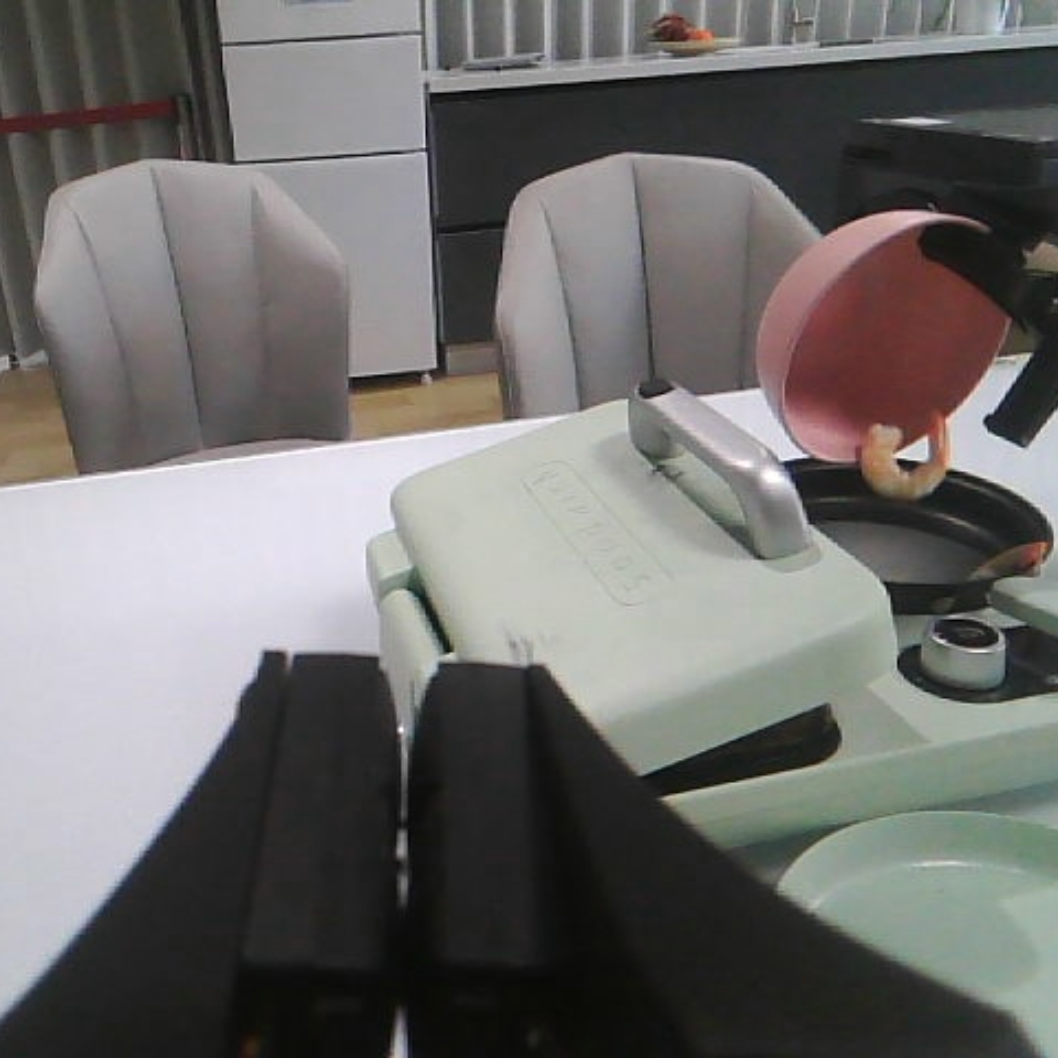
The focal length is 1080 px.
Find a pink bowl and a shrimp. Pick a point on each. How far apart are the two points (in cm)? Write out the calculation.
Pink bowl: at (871, 336), depth ≈ 55.2 cm
Shrimp: at (895, 483), depth ≈ 54.9 cm
Offset across the image ≈ 7.6 cm
Depth offset = 55.2 − 54.9 = 0.3 cm
Total distance = √(offset across the image² + depth offset²) = √(7.6² + 0.3²) = 7.6 cm
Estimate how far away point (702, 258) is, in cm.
145.6
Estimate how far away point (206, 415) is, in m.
1.804
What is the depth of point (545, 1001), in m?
0.077
